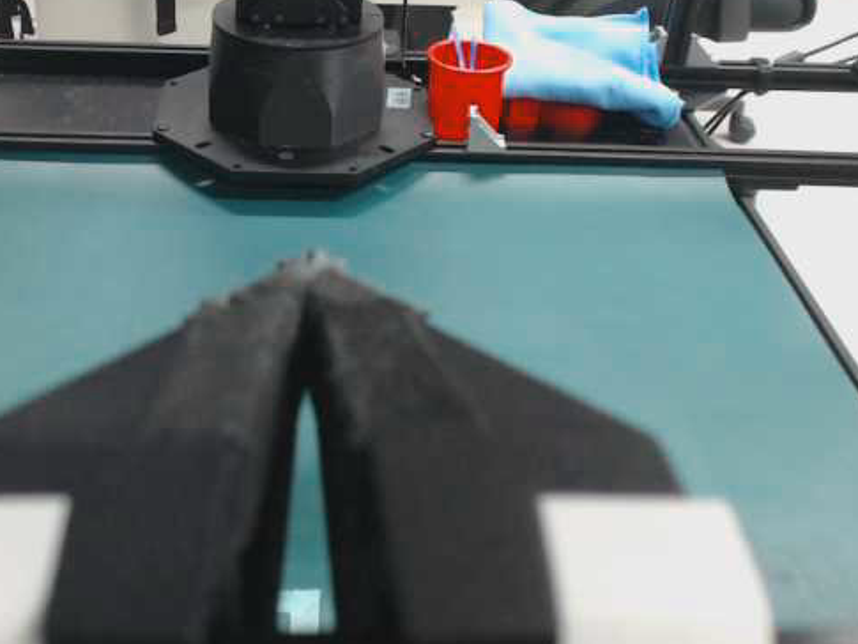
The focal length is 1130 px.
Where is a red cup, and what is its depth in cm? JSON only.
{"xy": [469, 87], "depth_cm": 82.6}
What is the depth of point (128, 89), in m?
0.940
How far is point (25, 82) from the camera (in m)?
0.951
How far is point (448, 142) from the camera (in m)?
0.846
